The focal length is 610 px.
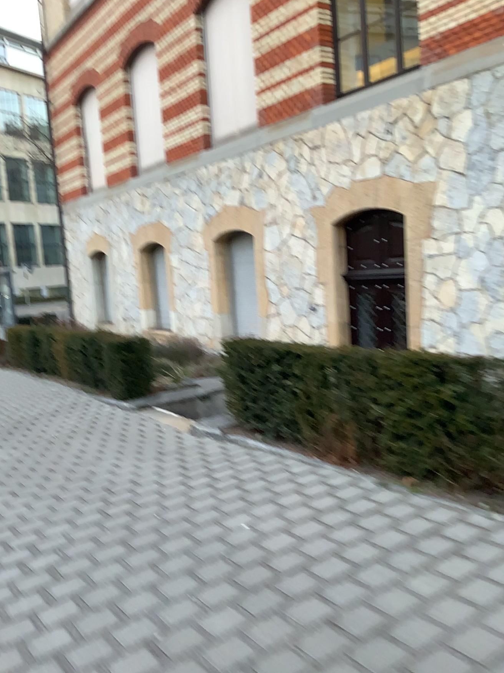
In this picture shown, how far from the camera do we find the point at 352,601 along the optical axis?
2553 millimetres

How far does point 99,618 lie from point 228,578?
23.8 inches

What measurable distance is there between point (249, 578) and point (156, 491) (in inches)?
58.9

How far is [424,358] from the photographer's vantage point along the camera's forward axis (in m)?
3.81

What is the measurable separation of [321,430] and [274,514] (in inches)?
44.6

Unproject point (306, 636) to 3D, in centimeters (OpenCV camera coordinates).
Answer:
(21, 115, 237)

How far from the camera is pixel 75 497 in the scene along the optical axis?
4413 millimetres

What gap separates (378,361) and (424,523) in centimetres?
116

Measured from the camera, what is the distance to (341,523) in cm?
334

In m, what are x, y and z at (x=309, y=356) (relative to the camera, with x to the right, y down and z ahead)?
(0.43, 0.15, 4.64)

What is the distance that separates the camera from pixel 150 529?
11.7 feet

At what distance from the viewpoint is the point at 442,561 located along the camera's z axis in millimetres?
2827

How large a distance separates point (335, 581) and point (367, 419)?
1593 millimetres

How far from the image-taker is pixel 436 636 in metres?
2.28

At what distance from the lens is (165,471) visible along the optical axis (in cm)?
463

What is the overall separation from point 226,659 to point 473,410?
79.4 inches

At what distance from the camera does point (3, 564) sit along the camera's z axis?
3.35m

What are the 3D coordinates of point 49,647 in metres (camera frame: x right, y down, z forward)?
(-0.82, 1.25, 2.47)
